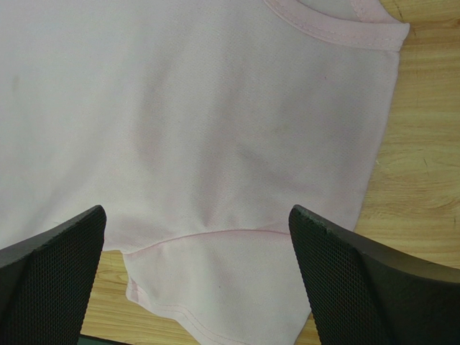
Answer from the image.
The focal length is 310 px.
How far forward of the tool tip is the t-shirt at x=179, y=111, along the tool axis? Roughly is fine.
About 101 mm.
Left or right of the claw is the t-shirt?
Left.
